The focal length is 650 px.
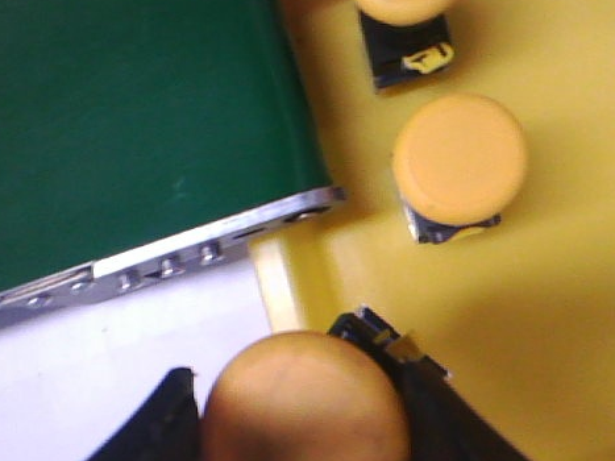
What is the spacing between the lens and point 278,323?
234 mm

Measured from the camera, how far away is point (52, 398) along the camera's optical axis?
27.3cm

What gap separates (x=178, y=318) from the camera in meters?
0.272

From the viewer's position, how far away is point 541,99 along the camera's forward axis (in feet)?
0.861

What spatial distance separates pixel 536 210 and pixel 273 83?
120 mm

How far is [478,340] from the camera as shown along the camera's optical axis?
255 mm

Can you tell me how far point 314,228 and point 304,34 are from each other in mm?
81

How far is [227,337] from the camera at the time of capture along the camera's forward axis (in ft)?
0.881

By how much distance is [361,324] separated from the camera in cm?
12.5

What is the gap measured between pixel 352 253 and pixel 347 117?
0.056 metres

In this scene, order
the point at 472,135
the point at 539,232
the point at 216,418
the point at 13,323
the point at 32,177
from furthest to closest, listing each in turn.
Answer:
the point at 13,323 → the point at 539,232 → the point at 32,177 → the point at 472,135 → the point at 216,418

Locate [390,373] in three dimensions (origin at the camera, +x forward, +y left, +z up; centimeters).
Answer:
(11.8, -1.5, -2.6)

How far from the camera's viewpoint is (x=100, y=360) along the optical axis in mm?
273

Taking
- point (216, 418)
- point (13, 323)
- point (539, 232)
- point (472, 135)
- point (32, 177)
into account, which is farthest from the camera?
point (13, 323)

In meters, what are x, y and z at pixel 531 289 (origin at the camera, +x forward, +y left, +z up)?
(0.255, -0.087, -0.023)

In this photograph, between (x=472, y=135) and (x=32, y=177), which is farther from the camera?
(x=32, y=177)

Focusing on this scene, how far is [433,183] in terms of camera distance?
18.7 centimetres

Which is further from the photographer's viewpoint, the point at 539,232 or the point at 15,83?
the point at 539,232

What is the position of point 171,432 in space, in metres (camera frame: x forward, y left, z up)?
(0.091, 0.019, -0.028)

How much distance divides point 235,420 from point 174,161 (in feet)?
0.384

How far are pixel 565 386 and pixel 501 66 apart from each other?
12.8 cm

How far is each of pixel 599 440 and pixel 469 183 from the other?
0.127 m

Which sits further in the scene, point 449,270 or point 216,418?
point 449,270
